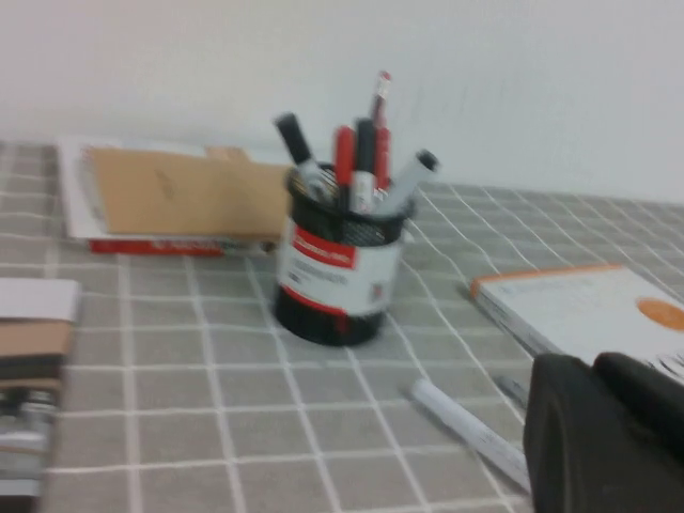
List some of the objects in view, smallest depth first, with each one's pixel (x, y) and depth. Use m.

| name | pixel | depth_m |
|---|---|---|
| white marker | [475, 432] | 0.376 |
| gray marker | [423, 166] | 0.407 |
| black pen holder | [337, 269] | 0.419 |
| black marker | [362, 182] | 0.437 |
| red marker | [344, 156] | 0.439 |
| black marker | [312, 175] | 0.440 |
| red marker | [383, 141] | 0.444 |
| white box | [82, 222] | 0.490 |
| white book | [587, 312] | 0.527 |
| brown cardboard piece | [227, 193] | 0.566 |

